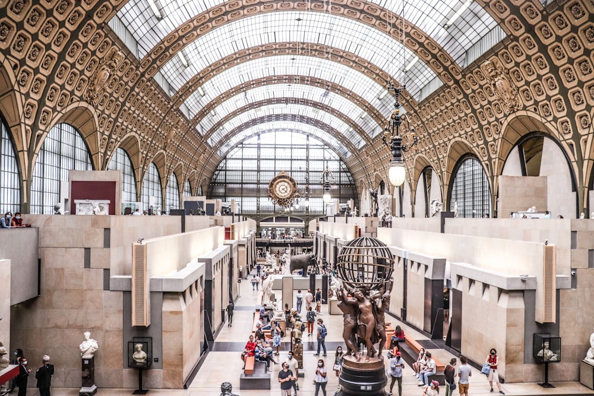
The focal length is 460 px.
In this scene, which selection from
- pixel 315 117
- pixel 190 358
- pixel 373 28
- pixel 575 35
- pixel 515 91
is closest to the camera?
pixel 190 358

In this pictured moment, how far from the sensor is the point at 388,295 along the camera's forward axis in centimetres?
1069

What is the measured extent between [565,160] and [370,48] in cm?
1799

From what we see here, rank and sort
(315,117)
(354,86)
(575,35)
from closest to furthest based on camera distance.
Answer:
(575,35)
(354,86)
(315,117)

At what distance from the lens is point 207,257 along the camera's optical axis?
17.2m

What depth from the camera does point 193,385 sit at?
492 inches

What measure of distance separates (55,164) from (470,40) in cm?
2413

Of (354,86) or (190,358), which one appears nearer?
(190,358)

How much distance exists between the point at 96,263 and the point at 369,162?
4793 centimetres

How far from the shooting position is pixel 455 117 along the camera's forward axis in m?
32.7

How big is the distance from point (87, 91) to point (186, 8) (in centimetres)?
810

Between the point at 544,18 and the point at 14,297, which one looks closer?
the point at 14,297

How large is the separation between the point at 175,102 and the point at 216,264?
70.7 ft

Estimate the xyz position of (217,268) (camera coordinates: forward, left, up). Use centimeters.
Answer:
(1961, 338, -299)

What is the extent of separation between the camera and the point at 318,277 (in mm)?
26297

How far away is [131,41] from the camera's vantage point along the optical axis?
2598 cm

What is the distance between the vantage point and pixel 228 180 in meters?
68.1

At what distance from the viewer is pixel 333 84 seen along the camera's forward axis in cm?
4597

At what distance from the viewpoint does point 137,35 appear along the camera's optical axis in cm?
2619

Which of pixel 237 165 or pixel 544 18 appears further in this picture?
pixel 237 165

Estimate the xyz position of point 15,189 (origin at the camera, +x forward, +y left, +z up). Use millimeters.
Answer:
(20266, 12396, 367)

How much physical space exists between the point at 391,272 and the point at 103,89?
69.1ft

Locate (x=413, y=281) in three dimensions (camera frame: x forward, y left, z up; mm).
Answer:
(19734, -5010, -3569)
